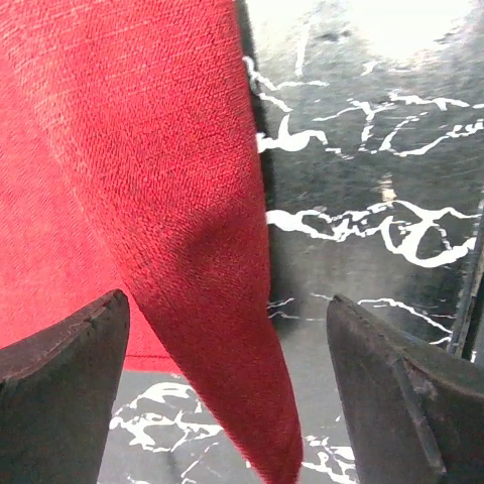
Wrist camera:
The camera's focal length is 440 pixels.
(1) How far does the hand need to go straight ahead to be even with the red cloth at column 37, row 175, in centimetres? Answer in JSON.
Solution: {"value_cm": 6.4}
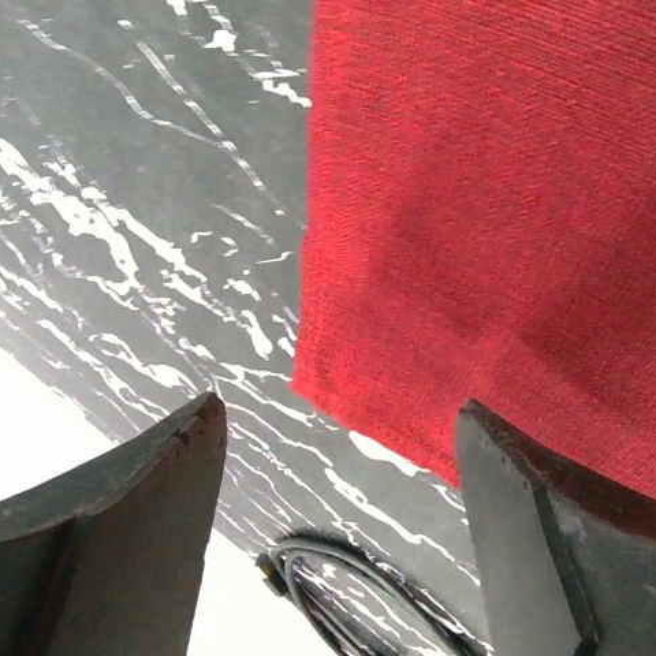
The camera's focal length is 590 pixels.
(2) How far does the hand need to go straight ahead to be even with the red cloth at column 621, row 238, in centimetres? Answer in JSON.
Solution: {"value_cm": 0.9}
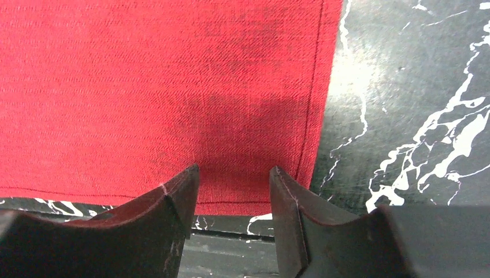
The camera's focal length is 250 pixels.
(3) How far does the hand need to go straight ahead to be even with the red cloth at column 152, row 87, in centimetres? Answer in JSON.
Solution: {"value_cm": 2.8}
